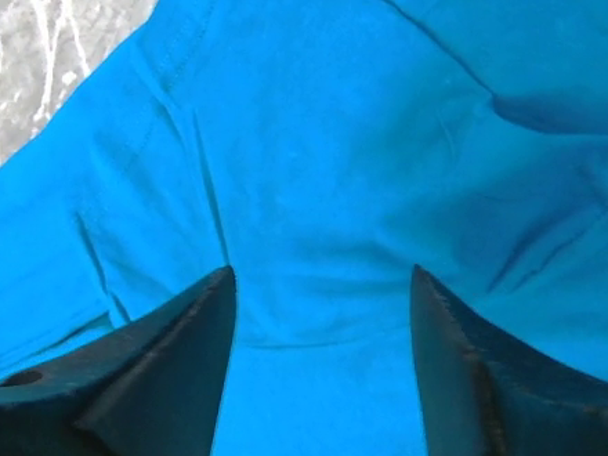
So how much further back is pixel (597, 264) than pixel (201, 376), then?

2.0 inches.

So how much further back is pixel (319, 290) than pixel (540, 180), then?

2.0 inches.

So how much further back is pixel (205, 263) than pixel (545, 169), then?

3.1 inches.

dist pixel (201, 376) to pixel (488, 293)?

4.3 inches.

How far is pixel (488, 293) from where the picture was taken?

7.2 inches.

